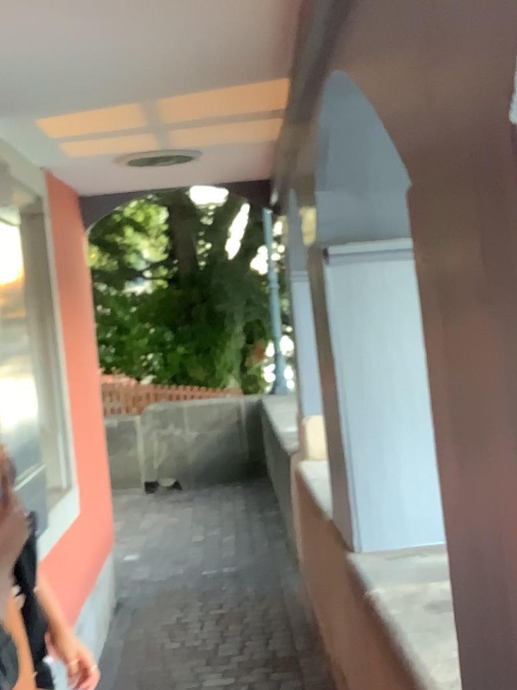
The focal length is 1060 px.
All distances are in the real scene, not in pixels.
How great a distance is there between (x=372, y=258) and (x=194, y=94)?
2.61ft

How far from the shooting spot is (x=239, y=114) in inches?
145

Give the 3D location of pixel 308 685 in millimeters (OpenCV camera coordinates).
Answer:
(192, 1305, 4096)

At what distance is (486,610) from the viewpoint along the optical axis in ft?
4.77

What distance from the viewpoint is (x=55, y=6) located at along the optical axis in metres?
2.31

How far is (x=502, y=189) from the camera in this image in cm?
116

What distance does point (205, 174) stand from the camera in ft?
15.4

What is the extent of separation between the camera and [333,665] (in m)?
3.59

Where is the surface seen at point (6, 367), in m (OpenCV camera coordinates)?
(-1.03, 0.09, 4.32)

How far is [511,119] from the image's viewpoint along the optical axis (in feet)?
3.55

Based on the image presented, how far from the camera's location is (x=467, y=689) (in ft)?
5.25

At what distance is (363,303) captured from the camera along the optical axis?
3259 millimetres

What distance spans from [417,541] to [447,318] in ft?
5.95

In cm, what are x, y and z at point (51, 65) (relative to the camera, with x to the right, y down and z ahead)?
(-55, -74, 281)
